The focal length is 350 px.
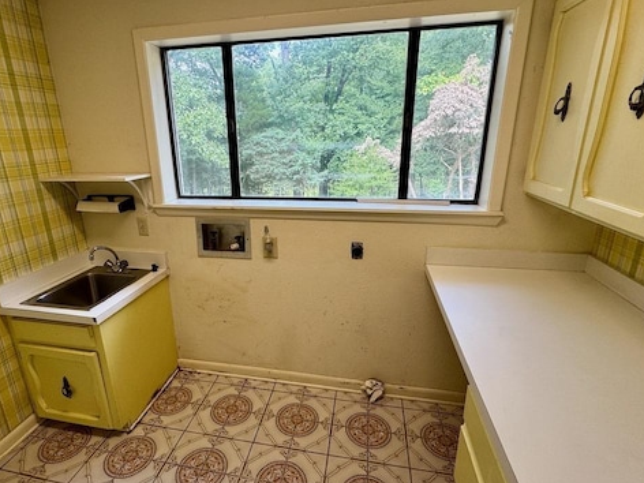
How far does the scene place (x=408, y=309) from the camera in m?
1.91

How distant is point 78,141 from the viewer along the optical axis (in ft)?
6.10

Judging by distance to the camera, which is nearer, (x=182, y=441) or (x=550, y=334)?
(x=550, y=334)

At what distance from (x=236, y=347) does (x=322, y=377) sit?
0.56 m

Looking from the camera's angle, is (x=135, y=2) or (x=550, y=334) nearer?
(x=550, y=334)

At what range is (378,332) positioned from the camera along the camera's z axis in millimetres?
1969

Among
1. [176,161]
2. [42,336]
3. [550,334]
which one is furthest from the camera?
[176,161]

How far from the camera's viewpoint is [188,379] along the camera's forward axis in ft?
6.98

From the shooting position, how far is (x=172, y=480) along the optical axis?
1483 mm

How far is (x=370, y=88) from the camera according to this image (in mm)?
1767

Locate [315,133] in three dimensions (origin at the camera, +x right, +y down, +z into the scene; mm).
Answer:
(-42, -576, 1852)

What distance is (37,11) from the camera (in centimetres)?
168

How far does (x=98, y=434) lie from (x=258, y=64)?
210 cm

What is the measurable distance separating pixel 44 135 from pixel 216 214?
3.29 ft

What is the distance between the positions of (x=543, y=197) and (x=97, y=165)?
2.22m

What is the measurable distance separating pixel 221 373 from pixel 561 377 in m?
1.82

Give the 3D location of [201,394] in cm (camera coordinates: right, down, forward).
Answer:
(-73, 91, 200)

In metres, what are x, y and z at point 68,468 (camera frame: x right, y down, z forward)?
(-1.18, 1.05, 1.50)

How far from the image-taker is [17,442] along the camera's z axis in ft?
5.27

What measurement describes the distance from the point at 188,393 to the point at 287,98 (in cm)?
178

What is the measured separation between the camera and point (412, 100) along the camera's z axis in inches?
68.7

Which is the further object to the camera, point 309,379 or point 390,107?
point 309,379

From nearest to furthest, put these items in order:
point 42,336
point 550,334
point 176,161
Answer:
1. point 550,334
2. point 42,336
3. point 176,161
